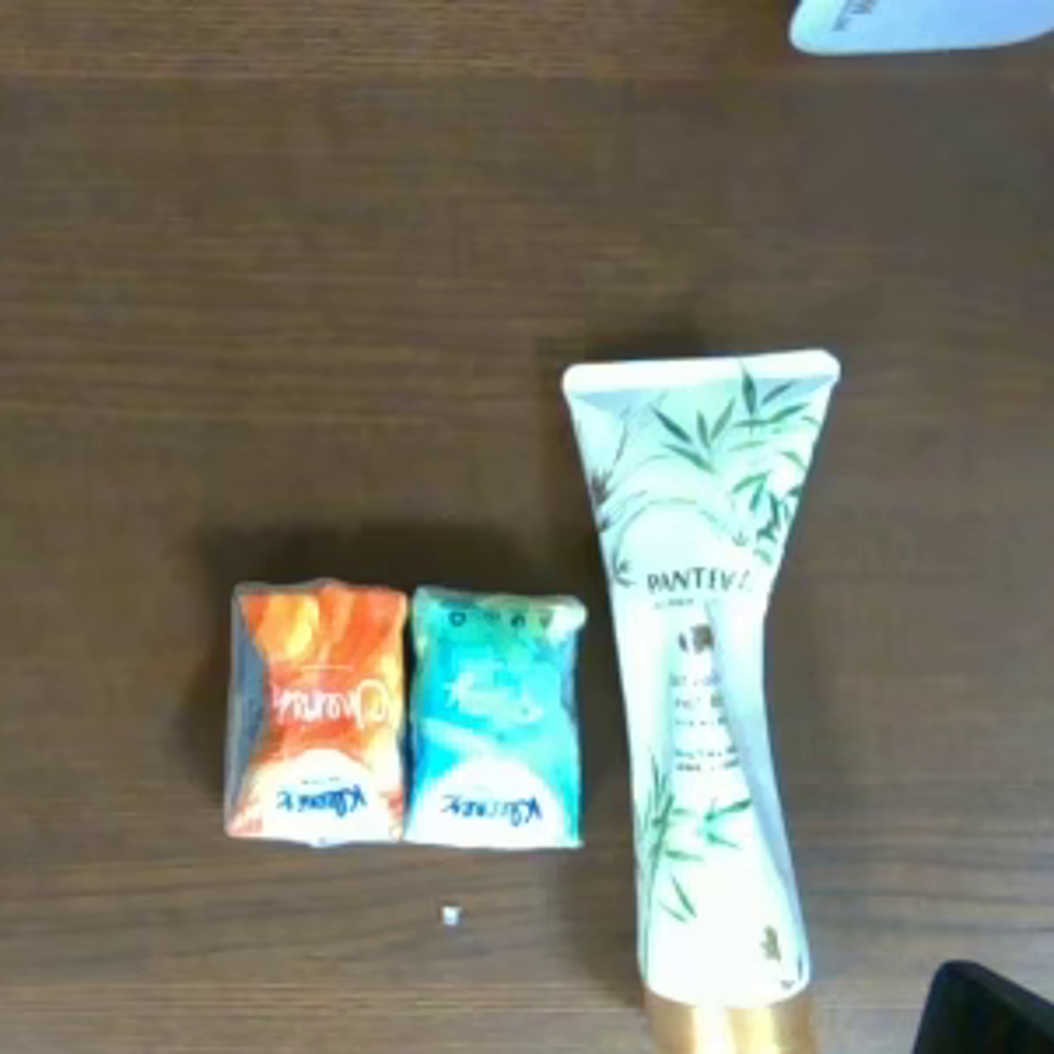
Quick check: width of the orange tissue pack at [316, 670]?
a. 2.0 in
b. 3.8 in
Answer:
a. 2.0 in
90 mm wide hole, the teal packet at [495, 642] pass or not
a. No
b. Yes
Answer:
b. Yes
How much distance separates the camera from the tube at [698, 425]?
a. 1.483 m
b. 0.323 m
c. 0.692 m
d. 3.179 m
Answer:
b. 0.323 m
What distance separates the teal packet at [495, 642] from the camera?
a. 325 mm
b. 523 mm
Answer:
a. 325 mm
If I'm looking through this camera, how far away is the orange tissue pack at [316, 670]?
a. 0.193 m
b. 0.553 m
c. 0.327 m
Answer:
c. 0.327 m
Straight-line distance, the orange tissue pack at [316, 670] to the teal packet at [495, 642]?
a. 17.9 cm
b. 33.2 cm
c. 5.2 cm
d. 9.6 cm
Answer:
c. 5.2 cm
